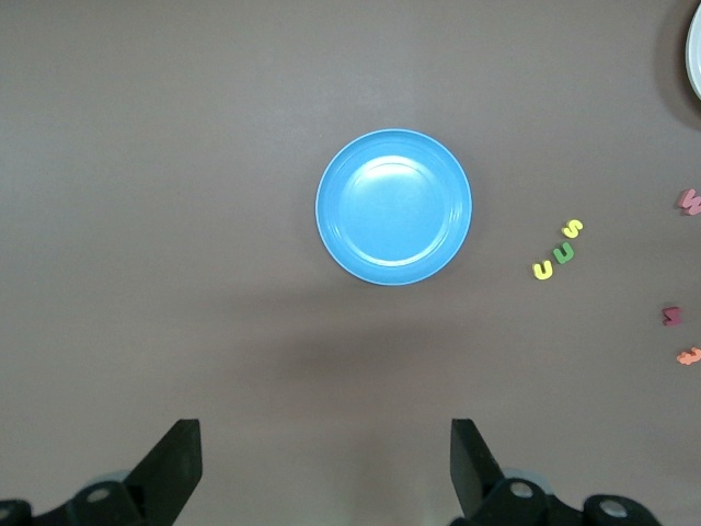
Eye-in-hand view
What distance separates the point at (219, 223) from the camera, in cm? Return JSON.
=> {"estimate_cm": 56.2}
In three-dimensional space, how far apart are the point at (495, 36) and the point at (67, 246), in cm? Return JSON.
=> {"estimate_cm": 62.0}
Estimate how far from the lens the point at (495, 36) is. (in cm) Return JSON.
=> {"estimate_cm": 52.6}
